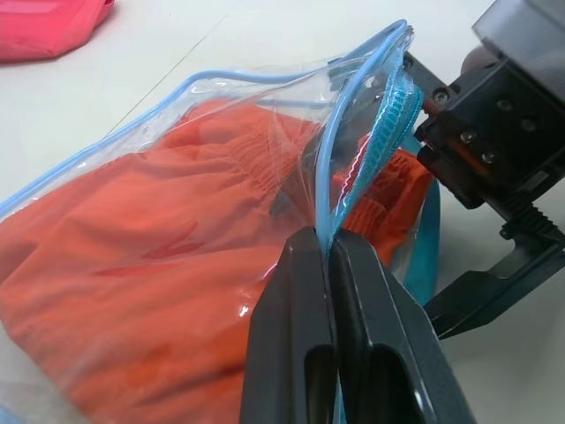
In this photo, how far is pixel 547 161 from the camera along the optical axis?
0.122m

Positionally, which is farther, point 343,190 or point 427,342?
point 343,190

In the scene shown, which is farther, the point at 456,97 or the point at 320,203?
the point at 456,97

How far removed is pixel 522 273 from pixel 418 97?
7.5 cm

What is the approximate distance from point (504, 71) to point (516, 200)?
0.049 metres

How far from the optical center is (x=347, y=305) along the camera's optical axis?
66 millimetres

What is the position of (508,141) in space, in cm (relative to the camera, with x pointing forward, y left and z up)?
(12.4, -8.1, 2.6)

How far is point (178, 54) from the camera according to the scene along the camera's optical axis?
0.405 m

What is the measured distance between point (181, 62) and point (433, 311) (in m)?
0.369

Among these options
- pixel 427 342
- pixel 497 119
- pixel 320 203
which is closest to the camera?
pixel 427 342

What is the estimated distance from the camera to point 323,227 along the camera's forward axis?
0.084 meters

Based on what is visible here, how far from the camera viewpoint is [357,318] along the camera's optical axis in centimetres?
6.2

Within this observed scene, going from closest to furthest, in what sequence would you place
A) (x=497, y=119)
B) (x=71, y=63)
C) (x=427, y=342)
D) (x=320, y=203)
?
(x=427, y=342) < (x=320, y=203) < (x=497, y=119) < (x=71, y=63)

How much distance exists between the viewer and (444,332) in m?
0.133

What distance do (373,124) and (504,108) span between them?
57 millimetres

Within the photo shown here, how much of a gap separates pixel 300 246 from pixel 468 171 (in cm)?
9.6

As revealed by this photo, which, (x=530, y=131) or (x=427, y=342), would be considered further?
(x=530, y=131)

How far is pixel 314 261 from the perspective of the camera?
72mm

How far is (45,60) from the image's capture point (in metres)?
0.415

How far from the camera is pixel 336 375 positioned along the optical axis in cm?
6.0

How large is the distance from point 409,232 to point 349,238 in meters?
0.083

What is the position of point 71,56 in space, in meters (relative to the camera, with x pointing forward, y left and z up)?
(0.416, 0.255, 0.190)

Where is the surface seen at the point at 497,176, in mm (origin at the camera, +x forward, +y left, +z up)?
(132, -82, 14)
